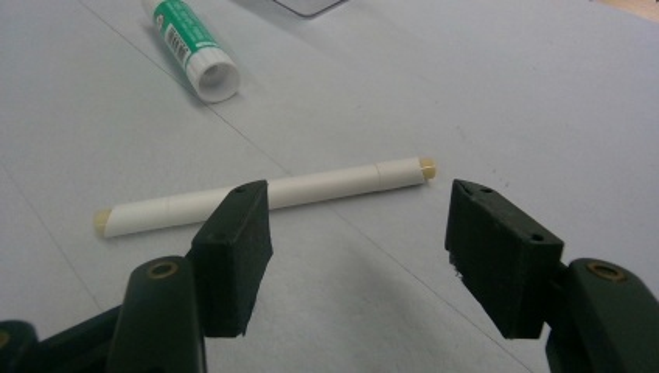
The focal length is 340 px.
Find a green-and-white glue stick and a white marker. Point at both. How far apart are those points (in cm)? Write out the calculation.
Green-and-white glue stick: pixel (190, 47), depth ~ 17.8 cm
White marker: pixel (328, 184), depth ~ 14.9 cm
Offset across the image ~ 10.3 cm
Depth offset = 17.8 - 14.9 = 2.9 cm
Distance = sqrt(offset across the image**2 + depth offset**2) = sqrt(10.3**2 + 2.9**2) = 10.7 cm
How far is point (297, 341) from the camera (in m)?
0.122
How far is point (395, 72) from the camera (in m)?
0.213
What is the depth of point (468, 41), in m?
0.236
